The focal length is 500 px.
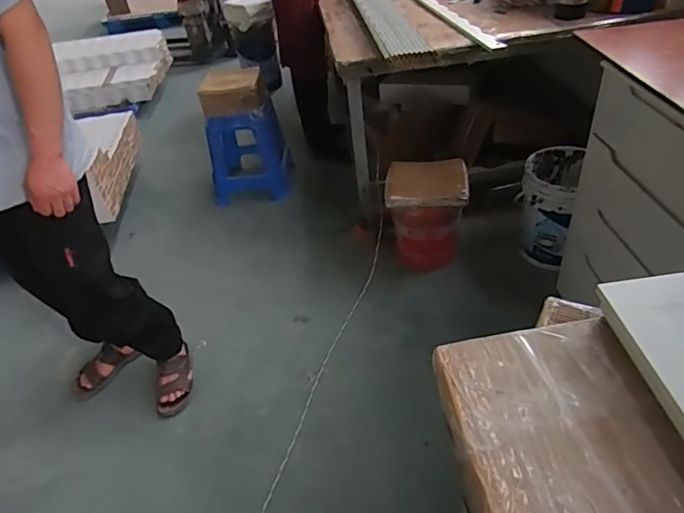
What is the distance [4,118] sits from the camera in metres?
1.091

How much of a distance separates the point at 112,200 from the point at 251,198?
601 mm

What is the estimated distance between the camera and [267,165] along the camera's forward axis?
2.381 metres

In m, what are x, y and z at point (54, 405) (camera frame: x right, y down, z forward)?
(-0.916, 0.475, 1.642)

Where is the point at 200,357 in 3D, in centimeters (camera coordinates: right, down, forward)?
(-48.2, 34.5, 173.5)

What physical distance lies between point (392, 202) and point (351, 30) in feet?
2.398

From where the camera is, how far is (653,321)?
621 mm

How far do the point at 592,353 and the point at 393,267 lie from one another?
1.320 metres

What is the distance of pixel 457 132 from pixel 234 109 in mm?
966

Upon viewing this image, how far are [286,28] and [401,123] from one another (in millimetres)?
695

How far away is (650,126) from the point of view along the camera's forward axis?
3.856ft

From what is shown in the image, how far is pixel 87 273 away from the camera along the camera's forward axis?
1.238m

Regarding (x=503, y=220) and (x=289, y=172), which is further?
(x=289, y=172)

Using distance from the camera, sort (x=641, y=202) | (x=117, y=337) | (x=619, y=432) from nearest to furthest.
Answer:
(x=619, y=432) → (x=641, y=202) → (x=117, y=337)

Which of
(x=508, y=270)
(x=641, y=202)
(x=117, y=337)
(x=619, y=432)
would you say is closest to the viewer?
(x=619, y=432)

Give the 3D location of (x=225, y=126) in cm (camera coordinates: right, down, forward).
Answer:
(-53.9, -60.4, 235.0)

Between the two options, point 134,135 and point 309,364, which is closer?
point 309,364

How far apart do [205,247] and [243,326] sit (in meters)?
0.530

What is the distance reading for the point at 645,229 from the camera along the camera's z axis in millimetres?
1249

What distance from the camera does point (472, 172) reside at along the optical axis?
195.5cm

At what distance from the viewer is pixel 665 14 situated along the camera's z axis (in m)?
1.597

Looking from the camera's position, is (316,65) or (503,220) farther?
(316,65)

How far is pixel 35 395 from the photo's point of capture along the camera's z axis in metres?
1.676
